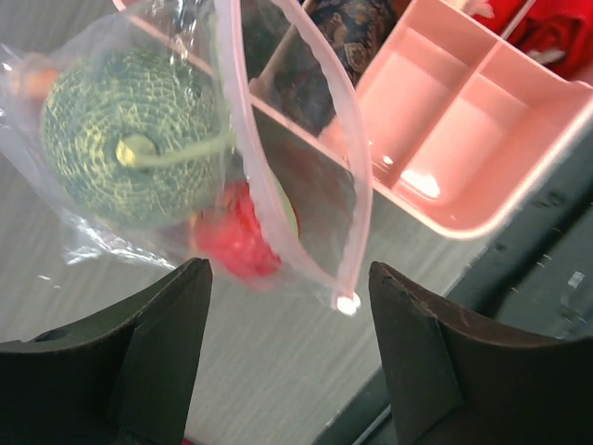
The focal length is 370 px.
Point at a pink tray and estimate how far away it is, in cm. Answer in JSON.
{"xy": [468, 120], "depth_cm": 28.4}
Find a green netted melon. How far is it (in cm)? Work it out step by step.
Pixel: (153, 96)
Endpoints: (131, 51), (131, 227)
Span in pixels = 227 - 51 = 176 px
Actual span ≈ 10.3 cm
Distance = focal length · actual span / span in pixels = 370 · 10.3 / 176 = 21.7 cm
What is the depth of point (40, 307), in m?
0.393
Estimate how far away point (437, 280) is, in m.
0.317
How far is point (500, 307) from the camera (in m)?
0.312
